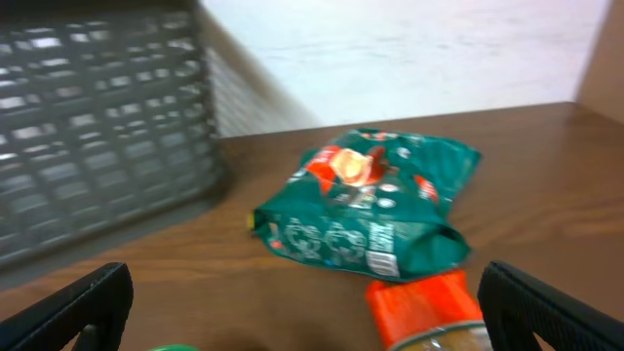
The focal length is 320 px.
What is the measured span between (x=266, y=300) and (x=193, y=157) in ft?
0.600

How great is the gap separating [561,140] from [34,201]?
70.2cm

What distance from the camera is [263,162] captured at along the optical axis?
53.2cm

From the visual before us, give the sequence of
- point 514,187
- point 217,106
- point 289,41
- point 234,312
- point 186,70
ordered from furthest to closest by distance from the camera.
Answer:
point 217,106
point 289,41
point 514,187
point 186,70
point 234,312

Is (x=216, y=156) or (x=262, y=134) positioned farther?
(x=262, y=134)

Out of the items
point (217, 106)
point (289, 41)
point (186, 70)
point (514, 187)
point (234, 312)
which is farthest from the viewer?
point (217, 106)

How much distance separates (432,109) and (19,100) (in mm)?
609

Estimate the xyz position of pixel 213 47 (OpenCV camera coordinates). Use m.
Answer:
(-0.165, -0.218, 0.541)

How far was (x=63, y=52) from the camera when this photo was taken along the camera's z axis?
0.857 feet

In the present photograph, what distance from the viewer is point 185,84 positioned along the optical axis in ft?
1.072

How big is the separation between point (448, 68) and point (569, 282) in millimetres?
417

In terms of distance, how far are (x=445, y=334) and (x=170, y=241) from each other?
31.1 centimetres

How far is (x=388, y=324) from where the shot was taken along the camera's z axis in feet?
0.797

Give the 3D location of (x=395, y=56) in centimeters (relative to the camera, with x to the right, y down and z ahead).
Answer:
(15.4, -21.1, 56.4)

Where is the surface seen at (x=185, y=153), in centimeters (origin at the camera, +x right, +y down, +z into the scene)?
(-14.1, -2.3, 36.1)

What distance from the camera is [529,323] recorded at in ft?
0.235

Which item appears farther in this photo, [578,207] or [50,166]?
[578,207]

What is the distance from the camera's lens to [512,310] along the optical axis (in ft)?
0.255

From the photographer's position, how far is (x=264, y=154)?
0.556 metres

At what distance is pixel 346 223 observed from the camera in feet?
0.916

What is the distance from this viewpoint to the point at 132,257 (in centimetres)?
36.4

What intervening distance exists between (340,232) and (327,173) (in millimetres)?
79
